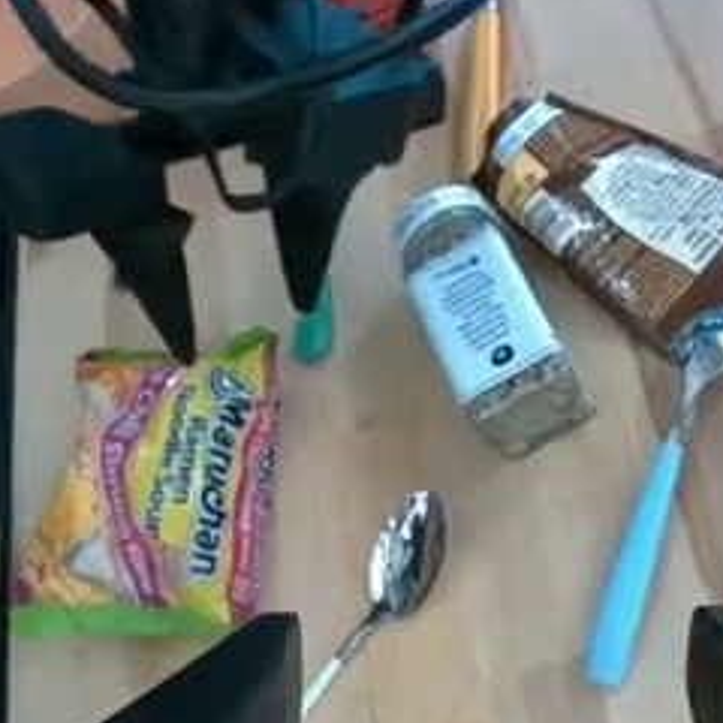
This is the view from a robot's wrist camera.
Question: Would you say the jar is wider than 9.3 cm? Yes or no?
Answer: no

